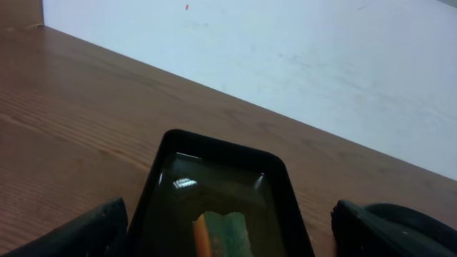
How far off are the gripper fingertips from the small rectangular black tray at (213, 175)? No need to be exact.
0.26 m

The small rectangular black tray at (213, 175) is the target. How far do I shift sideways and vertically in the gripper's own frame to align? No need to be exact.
left: 0.03 m and down: 0.14 m

